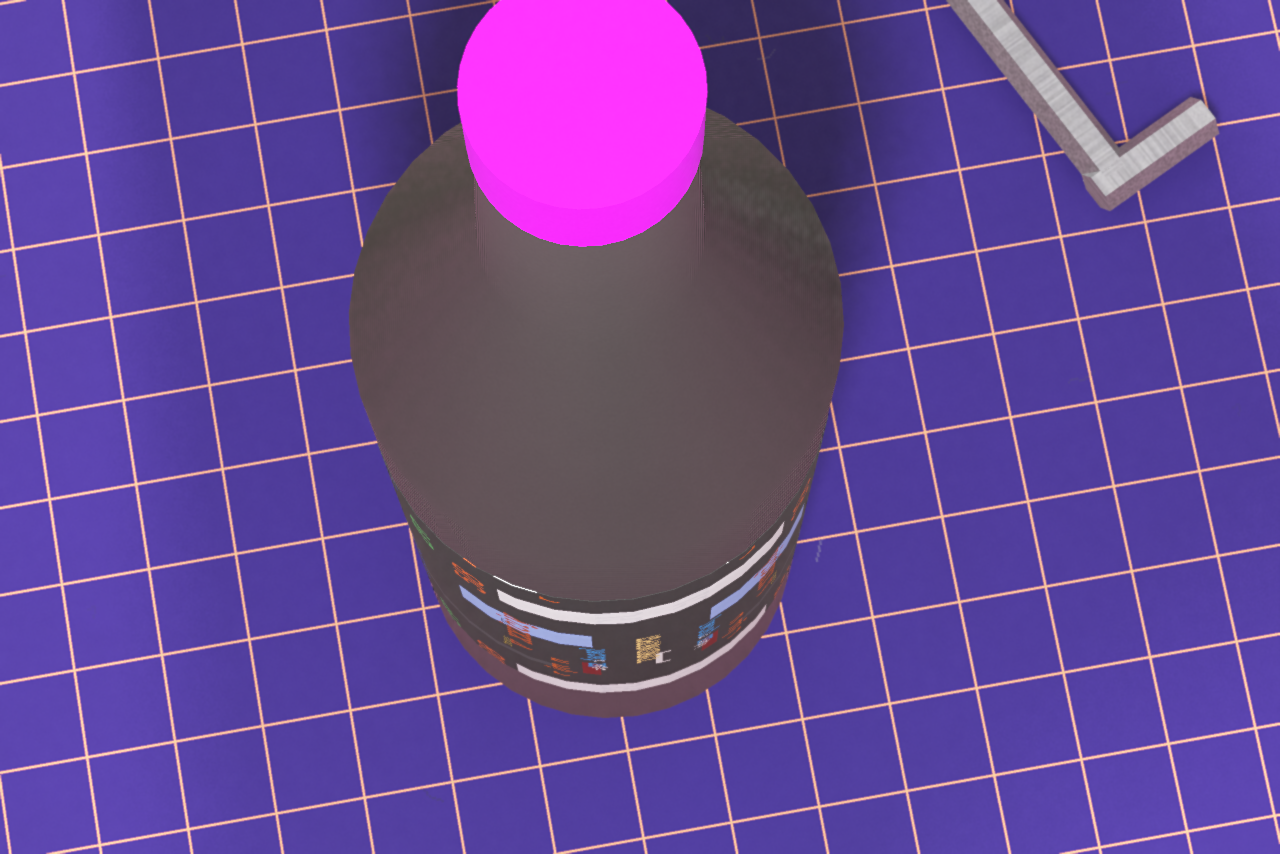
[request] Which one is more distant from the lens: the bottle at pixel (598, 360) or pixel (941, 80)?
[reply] pixel (941, 80)
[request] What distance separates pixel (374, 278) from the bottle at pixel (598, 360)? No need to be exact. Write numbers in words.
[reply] fifty-five millimetres
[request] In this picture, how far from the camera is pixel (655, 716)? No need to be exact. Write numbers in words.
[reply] six hundred ninety-six millimetres
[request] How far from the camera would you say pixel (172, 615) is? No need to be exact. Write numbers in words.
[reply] seven hundred one millimetres
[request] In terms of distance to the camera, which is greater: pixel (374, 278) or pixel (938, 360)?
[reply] pixel (938, 360)
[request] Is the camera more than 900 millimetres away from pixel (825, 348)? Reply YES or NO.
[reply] NO
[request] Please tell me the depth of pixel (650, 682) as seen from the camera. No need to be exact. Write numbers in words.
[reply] six hundred fifty-one millimetres
